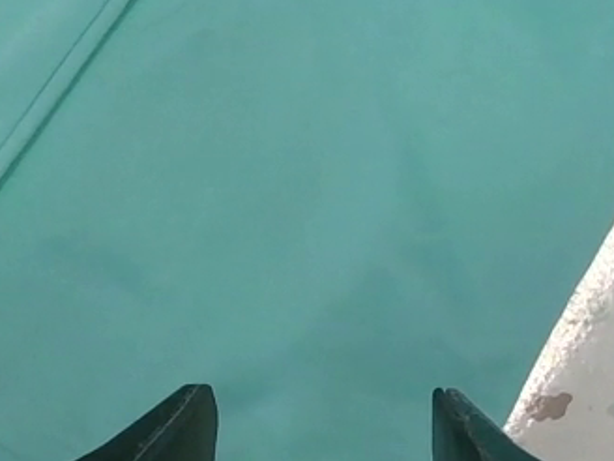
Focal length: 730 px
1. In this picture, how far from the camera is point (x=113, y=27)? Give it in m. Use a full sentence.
Point (x=113, y=27) is at a depth of 0.307 metres.
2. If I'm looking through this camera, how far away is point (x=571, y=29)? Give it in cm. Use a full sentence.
The distance from the camera to point (x=571, y=29) is 30.7 centimetres.
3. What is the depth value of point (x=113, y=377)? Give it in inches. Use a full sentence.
Point (x=113, y=377) lies at roughly 11.2 inches from the camera.
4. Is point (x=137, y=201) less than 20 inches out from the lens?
Yes
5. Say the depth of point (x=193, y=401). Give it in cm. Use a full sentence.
From the lens, point (x=193, y=401) is about 13.1 centimetres away.
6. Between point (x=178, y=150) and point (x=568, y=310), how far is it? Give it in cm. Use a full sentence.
Measured point to point, point (x=568, y=310) and point (x=178, y=150) are 17.0 centimetres apart.
